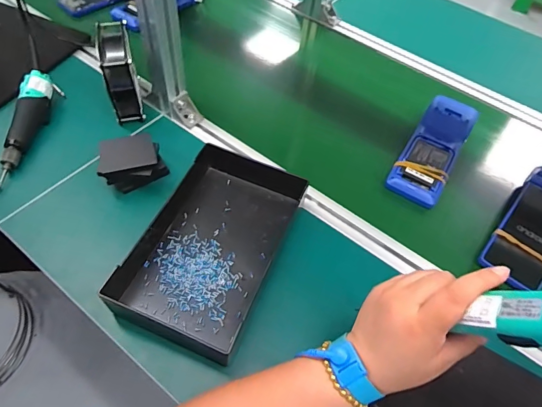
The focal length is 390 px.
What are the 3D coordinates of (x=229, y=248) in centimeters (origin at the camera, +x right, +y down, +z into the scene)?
(-5.6, 6.0, 52.4)

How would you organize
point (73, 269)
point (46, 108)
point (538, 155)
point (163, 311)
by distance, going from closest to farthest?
point (163, 311)
point (73, 269)
point (46, 108)
point (538, 155)

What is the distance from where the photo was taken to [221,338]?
455 millimetres

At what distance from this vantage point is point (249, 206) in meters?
0.568

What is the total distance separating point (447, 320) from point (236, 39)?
1452 mm

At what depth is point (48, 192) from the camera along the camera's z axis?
561mm

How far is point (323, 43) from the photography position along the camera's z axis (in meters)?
0.943

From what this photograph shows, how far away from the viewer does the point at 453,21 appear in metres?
1.026

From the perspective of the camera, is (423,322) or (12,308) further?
(12,308)

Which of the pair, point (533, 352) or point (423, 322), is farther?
point (533, 352)

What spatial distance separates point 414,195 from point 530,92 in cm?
69.8

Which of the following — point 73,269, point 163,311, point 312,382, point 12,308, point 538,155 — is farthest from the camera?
point 12,308

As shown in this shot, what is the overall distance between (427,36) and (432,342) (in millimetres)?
970

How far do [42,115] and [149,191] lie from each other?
0.233 meters

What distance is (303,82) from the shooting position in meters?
1.046

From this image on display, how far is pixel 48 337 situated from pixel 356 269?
1006 millimetres

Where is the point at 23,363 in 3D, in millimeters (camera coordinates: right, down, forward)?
(-683, 441, 1091)

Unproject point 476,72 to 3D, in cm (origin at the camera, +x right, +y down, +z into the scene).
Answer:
(56.3, -35.8, 108.0)

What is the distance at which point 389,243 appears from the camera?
1.844 feet

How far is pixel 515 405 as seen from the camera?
0.426 m

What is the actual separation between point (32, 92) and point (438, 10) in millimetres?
956

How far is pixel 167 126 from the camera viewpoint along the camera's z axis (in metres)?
0.664

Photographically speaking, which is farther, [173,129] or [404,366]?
[173,129]
